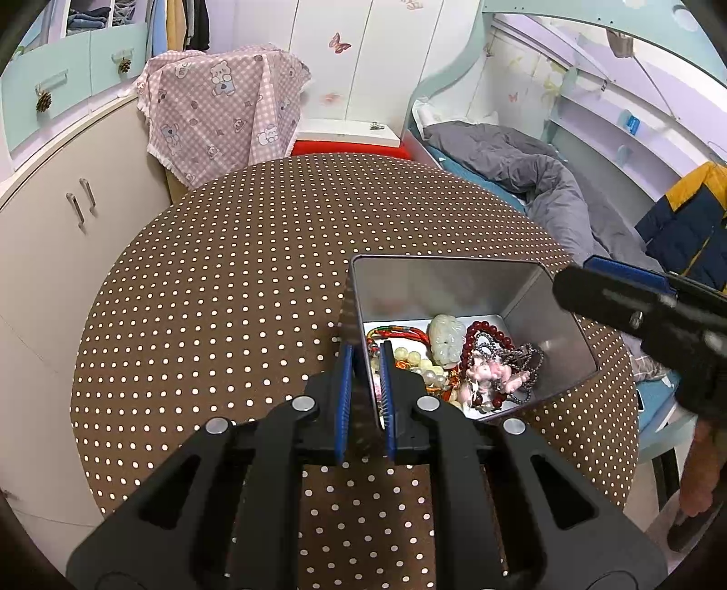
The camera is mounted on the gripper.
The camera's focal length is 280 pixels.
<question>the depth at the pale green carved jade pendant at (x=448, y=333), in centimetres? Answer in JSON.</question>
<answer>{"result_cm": 19.5}</answer>
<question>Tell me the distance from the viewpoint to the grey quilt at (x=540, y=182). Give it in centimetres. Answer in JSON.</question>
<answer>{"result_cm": 95.0}</answer>
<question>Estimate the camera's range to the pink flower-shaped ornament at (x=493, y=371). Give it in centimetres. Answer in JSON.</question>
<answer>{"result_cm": 17.1}</answer>
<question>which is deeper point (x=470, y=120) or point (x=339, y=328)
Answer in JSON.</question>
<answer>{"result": "point (x=470, y=120)"}</answer>
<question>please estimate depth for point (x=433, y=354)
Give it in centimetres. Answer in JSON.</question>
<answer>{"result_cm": 18.4}</answer>
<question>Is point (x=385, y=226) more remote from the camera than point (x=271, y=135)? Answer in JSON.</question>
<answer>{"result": false}</answer>
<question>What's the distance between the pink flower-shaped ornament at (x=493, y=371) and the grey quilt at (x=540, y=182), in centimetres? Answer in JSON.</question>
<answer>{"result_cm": 111.6}</answer>
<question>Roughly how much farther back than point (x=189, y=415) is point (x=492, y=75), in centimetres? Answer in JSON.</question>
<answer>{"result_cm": 117.9}</answer>
